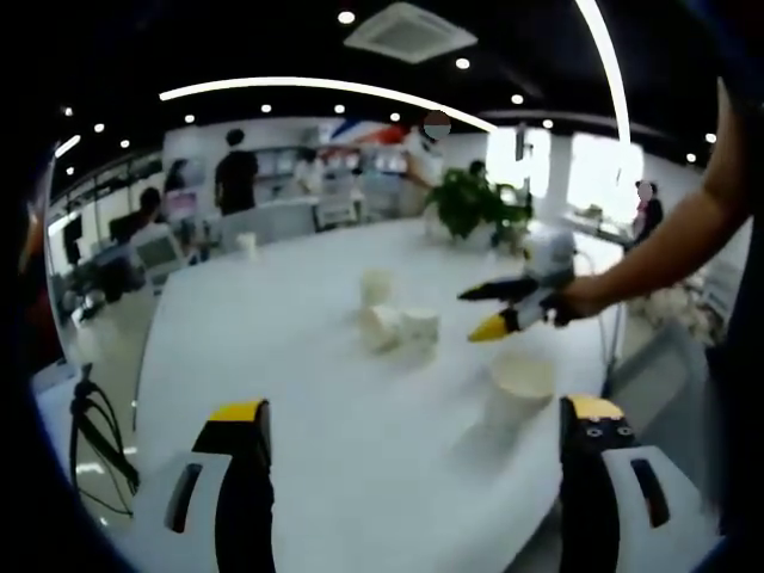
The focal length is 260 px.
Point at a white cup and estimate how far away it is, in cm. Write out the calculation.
Location: (375, 281)
Endpoints: (361, 288), (390, 288)
Apparent span = 390 - 361 = 29 px
Actual span: about 5.8 cm
Depth = focal length * actual span / apparent span = 260 * 5.8 / 29 = 52.0 cm
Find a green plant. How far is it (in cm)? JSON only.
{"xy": [468, 202], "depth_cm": 86.2}
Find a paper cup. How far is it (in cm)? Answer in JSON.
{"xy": [377, 321], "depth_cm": 37.4}
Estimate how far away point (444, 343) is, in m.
0.426
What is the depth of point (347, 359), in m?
0.380
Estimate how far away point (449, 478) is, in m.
0.207
